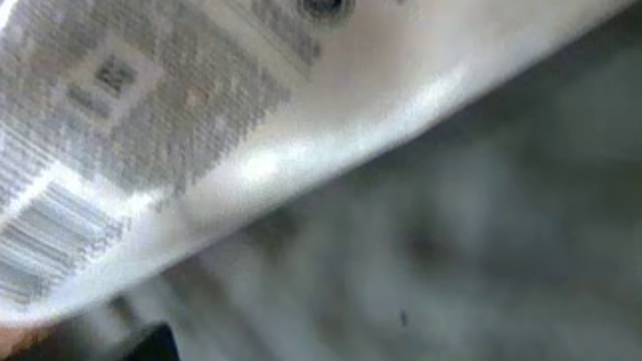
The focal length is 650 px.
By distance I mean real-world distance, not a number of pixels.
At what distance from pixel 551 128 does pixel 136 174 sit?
2.65 inches

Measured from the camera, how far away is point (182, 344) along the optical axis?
171 mm

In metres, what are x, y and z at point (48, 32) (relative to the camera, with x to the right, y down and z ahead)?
(-0.034, -0.019, 0.089)

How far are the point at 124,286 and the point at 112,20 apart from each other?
2.07 inches

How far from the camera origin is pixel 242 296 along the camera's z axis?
15.7cm

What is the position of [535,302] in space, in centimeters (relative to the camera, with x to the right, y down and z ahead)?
(4.2, 2.4, 12.4)

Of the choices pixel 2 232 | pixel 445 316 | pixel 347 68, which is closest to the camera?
pixel 347 68

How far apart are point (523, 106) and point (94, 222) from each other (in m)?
0.071

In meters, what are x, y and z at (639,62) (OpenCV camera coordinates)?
(0.052, -0.019, 0.098)

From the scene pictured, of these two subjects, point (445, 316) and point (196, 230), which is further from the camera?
point (445, 316)

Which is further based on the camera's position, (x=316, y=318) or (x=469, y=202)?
(x=316, y=318)

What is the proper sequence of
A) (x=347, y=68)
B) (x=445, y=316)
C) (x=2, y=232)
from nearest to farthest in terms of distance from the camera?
(x=347, y=68)
(x=2, y=232)
(x=445, y=316)

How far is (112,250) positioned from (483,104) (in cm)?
6.5

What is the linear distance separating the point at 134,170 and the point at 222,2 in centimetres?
2.9

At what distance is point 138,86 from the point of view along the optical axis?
91 mm

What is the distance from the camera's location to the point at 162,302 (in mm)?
169

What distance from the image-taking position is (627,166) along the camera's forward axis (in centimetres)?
10.5

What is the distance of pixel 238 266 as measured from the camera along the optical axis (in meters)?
0.154

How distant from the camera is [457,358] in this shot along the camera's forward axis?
0.449 feet

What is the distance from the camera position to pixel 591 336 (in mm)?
121

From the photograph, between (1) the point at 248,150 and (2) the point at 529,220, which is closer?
(1) the point at 248,150

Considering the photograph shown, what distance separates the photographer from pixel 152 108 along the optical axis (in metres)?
0.093

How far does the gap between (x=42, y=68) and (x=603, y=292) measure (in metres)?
0.099
